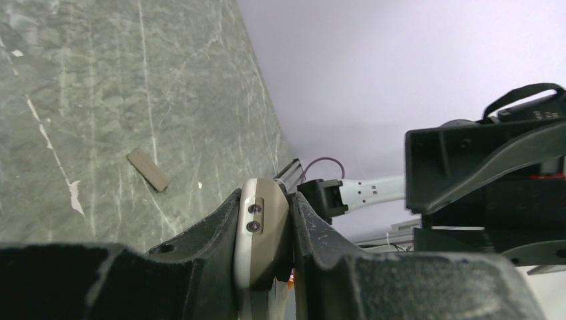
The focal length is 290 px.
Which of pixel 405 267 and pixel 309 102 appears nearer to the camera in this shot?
pixel 405 267

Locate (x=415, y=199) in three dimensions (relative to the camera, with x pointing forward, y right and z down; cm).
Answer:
(15.9, 7.4, 2.1)

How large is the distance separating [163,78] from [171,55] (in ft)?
0.184

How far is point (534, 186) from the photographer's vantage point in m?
0.198

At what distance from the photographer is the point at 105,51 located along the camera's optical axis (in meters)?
0.334

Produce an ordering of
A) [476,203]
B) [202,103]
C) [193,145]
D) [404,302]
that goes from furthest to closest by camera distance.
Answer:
[202,103]
[193,145]
[476,203]
[404,302]

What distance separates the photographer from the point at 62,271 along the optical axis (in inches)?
1.28

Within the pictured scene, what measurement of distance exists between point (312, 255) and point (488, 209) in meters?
0.207

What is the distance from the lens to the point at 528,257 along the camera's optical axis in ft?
0.645

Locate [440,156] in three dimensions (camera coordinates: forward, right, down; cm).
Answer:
(19.4, 10.7, -0.4)

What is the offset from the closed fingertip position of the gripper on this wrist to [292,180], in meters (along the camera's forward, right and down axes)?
(0.615, 0.032, 0.031)

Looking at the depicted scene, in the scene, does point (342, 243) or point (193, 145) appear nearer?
point (342, 243)

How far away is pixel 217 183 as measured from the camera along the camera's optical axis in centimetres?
46.5

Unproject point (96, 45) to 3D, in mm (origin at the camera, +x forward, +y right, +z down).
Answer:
(325, -212, -133)

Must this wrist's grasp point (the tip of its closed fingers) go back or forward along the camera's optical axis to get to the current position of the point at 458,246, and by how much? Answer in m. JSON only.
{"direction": "forward", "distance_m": 0.053}

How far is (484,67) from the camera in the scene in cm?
66.9

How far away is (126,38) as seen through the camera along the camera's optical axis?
0.370 meters

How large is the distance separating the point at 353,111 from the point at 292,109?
0.169 meters

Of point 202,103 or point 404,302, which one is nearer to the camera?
point 404,302

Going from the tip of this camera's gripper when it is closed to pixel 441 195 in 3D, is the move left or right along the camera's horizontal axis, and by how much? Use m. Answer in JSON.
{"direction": "right", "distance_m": 0.094}

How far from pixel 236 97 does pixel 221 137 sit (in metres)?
0.131

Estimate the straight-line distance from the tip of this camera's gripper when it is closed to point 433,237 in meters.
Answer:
0.143

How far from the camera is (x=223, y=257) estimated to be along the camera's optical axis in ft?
0.270

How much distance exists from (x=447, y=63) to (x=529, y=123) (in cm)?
59.8

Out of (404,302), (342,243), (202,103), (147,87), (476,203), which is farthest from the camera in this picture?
(202,103)

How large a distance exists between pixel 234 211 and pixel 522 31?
822 mm

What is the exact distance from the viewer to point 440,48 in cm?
68.4
